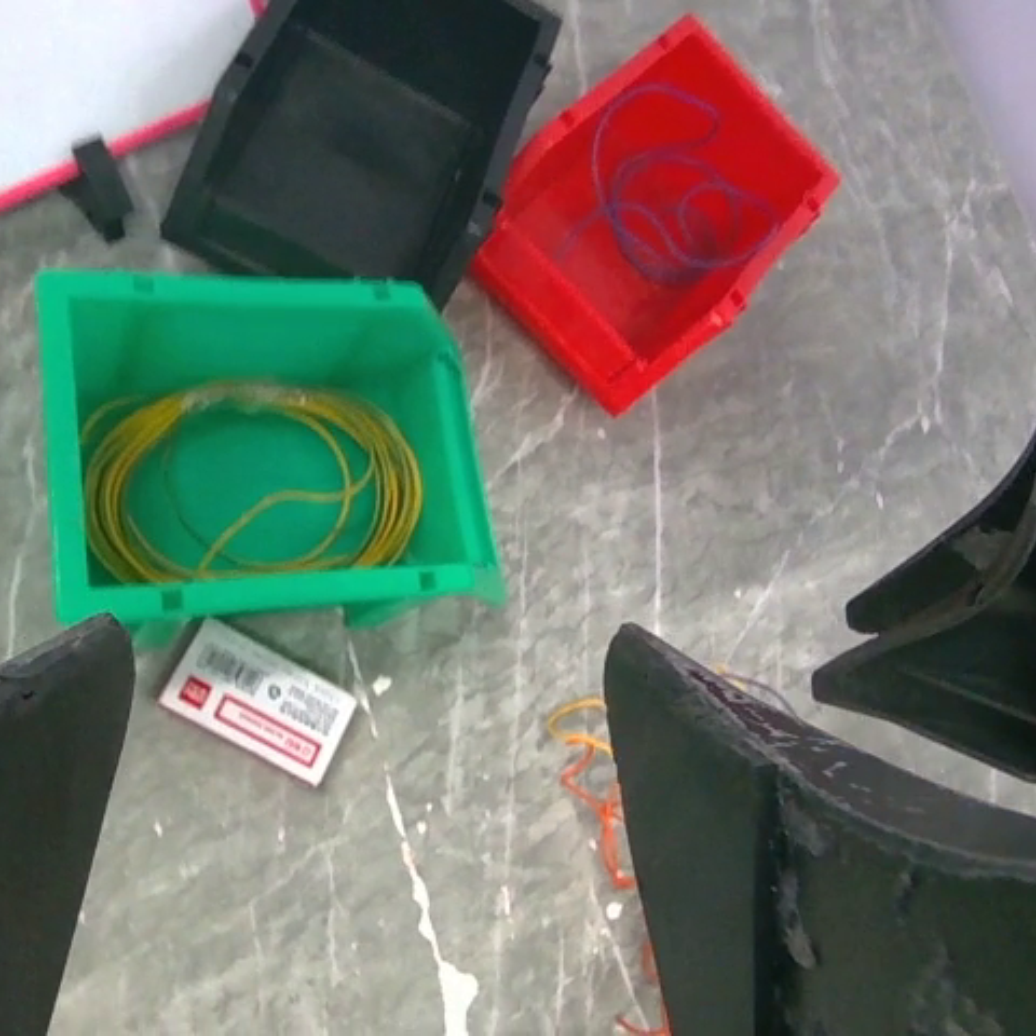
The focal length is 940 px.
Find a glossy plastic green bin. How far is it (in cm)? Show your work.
Position in the image: (147, 335)
Opposite edges: (255, 279), (280, 610)
Size in the image = √((280 − 255)² + (610 − 279)²) = 332 px
Physical size ≈ 12.1 cm
Depth = focal length × physical size / size in the image = 940 × 12.1 / 332 = 34.3 cm
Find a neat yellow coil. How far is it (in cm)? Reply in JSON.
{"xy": [320, 409], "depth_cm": 40.1}
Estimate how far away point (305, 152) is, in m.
0.457
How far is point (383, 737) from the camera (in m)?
0.388
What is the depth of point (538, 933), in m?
0.388
